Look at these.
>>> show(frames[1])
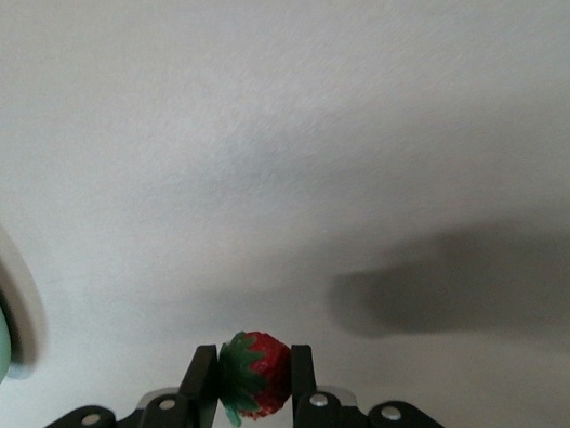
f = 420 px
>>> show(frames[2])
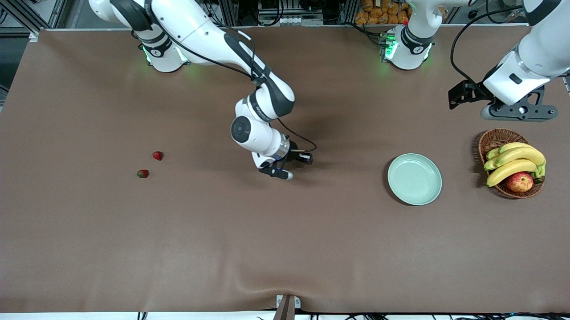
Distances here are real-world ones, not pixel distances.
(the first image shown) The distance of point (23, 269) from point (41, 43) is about 185 mm.
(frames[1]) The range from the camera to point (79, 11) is 209 mm.
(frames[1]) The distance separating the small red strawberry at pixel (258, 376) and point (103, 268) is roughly 174 mm.
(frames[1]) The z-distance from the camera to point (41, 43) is 230 mm.
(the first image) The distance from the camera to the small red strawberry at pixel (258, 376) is 145 mm.
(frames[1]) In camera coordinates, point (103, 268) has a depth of 276 mm.
